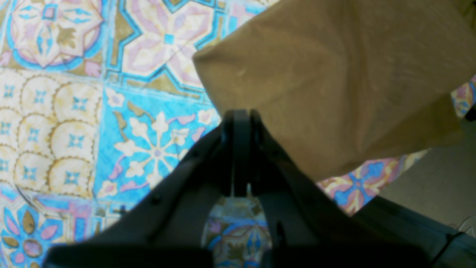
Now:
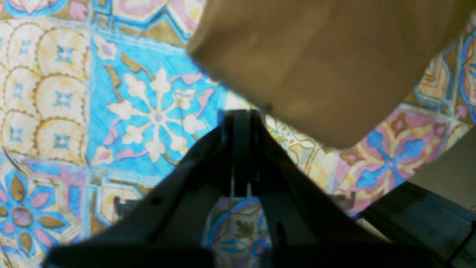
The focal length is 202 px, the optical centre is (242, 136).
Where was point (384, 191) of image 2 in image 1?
[356, 208]
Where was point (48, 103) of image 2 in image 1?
[62, 145]
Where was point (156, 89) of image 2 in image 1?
[156, 129]
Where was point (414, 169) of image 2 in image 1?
[378, 188]
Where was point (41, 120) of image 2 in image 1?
[55, 160]
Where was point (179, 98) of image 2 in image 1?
[175, 136]
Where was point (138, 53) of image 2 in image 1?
[141, 101]
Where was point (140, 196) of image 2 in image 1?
hidden
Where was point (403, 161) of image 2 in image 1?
[368, 181]
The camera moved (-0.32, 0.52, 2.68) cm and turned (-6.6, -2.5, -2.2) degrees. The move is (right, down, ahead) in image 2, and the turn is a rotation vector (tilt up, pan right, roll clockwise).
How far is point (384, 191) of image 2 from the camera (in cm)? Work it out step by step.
In image 1: (356, 208)
Lens distortion: small
Corrected for the turn = (356, 208) rotated by (6.6, 2.5, 2.2) degrees = (361, 189)
Parallax in x = 361 - 384 = -23 px
Pixels from centre = 361 - 242 = 119 px
Depth = (focal length * move right - pixels from centre * move ahead) / parallax = (202 * (-0.32) - 119 * 2.68) / (-23) = (-64.64 - 318.92) / (-23) = -383.56 / (-23) = 16.7 cm
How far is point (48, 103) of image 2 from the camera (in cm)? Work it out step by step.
In image 1: (62, 145)
Lens distortion: small
Corrected for the turn = (62, 145) rotated by (6.6, 2.5, 2.2) degrees = (77, 115)
Parallax in x = 77 - 48 = 29 px
Pixels from centre = 77 - 242 = -165 px
Depth = (focal length * move right - pixels from centre * move ahead) / parallax = (202 * (-0.32) - (-165) * 2.68) / 29 = (-64.64 - (-442.2)) / 29 = 377.56 / 29 = 13.0 cm
